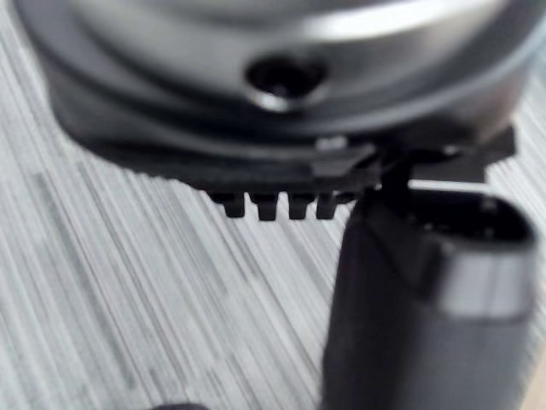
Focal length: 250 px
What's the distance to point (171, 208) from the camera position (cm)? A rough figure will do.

54 centimeters

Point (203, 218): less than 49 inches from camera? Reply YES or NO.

YES

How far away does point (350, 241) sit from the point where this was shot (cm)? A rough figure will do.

6 centimeters

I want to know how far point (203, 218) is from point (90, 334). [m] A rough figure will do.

0.28 meters

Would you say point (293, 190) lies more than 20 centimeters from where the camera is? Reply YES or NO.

NO

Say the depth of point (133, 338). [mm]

449 millimeters

